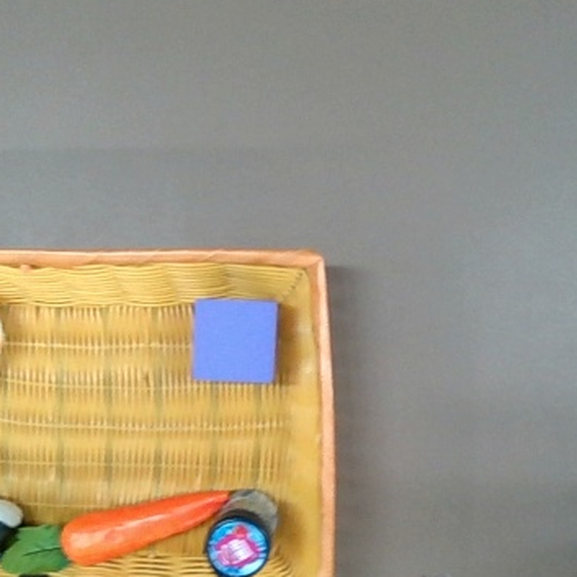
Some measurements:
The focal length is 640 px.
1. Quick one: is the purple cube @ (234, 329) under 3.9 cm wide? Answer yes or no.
No
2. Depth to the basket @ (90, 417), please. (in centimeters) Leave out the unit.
54.3
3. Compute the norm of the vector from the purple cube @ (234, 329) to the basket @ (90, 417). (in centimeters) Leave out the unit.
16.5
